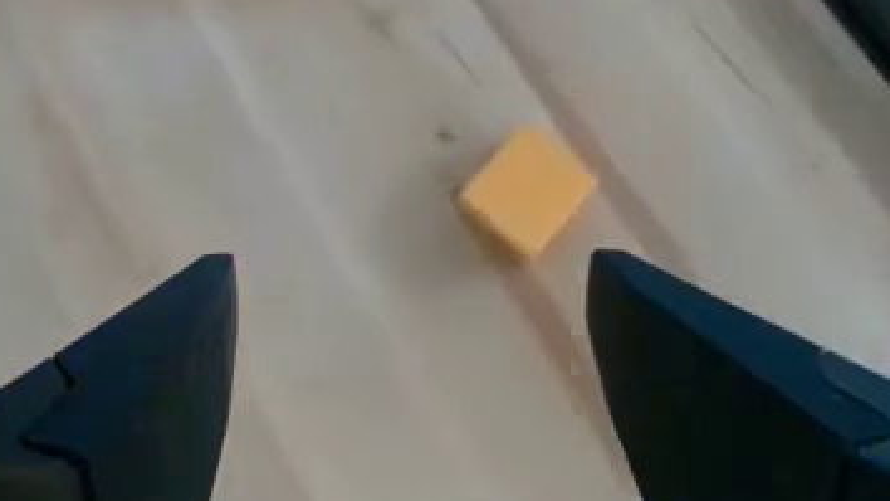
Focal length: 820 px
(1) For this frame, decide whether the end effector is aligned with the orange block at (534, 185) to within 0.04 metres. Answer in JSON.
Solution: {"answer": false}
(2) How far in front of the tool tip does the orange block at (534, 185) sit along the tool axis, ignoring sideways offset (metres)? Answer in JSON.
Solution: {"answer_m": 0.130}
